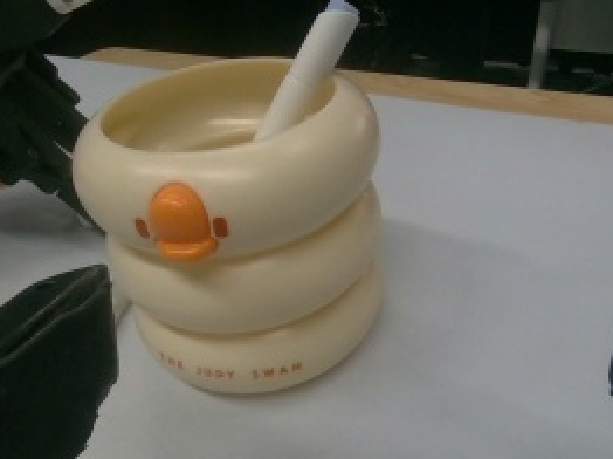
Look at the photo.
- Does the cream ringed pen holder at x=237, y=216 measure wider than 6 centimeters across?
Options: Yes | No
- Yes
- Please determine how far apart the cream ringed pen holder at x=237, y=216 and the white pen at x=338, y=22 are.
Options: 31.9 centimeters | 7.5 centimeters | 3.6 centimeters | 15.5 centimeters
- 7.5 centimeters
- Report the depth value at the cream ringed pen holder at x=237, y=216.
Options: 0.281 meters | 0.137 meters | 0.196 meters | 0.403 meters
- 0.137 meters
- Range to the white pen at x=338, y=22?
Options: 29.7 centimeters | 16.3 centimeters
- 16.3 centimeters
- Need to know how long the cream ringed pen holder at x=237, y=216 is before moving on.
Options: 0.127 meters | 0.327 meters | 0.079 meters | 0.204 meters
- 0.127 meters
